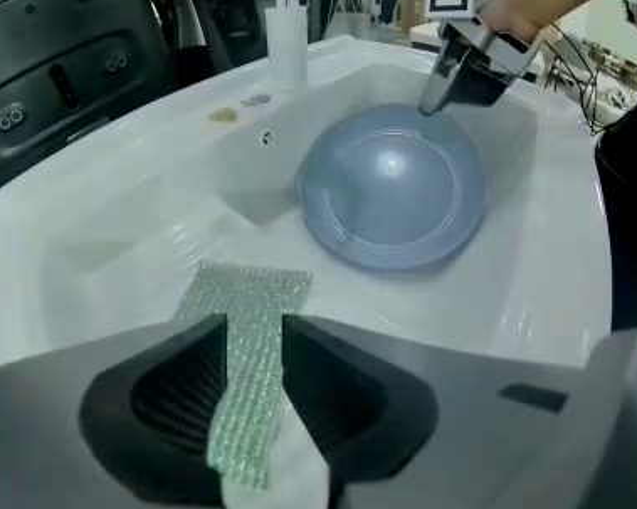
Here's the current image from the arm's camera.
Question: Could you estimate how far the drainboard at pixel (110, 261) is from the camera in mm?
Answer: about 203 millimetres

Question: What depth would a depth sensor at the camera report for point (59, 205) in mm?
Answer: about 167 millimetres

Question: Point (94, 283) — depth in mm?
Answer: about 184 millimetres

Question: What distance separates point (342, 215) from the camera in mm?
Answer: about 351 millimetres

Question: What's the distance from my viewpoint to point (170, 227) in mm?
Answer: about 237 millimetres

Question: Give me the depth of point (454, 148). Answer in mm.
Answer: about 329 millimetres

